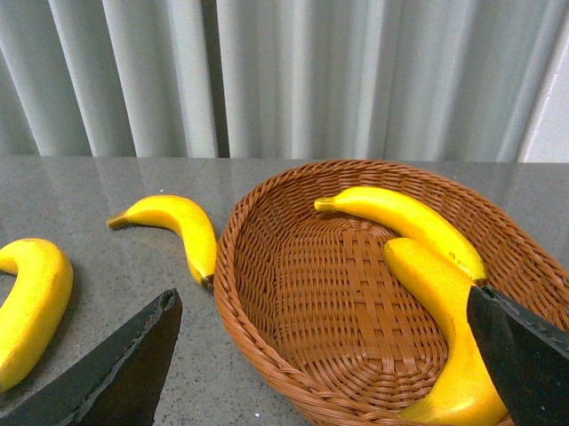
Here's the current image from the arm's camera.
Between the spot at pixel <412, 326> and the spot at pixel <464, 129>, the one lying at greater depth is the spot at pixel <464, 129>.
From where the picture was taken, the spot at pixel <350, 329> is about 28 centimetres away.
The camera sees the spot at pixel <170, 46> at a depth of 60 centimetres.
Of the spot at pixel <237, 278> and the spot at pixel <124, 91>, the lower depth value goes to the spot at pixel <237, 278>.
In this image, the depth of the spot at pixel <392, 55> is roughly 57 centimetres.
